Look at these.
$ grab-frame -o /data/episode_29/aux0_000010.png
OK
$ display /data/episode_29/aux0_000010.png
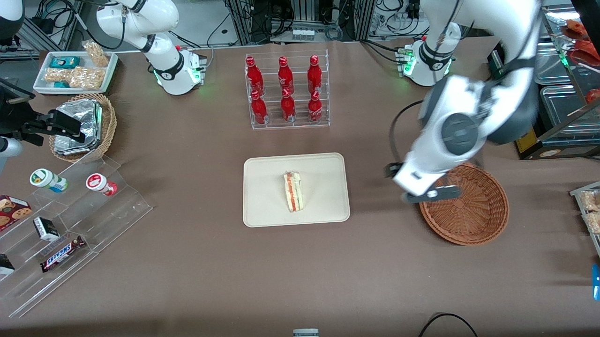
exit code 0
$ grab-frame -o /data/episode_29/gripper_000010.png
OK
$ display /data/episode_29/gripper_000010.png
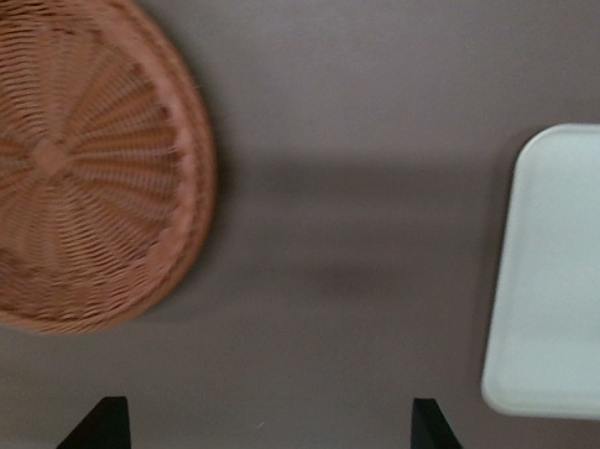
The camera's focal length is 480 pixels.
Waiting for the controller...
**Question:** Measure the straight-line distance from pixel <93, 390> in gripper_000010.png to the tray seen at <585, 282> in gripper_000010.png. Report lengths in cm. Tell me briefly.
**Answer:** About 48.8 cm.

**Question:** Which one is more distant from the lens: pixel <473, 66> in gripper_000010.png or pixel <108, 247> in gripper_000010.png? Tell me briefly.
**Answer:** The farther one is pixel <108, 247> in gripper_000010.png.

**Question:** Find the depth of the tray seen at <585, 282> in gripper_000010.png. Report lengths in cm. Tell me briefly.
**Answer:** Around 40.7 cm.

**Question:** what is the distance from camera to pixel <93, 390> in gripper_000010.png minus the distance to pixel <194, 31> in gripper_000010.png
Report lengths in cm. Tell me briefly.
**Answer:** Roughly 10.8 cm farther from the camera.

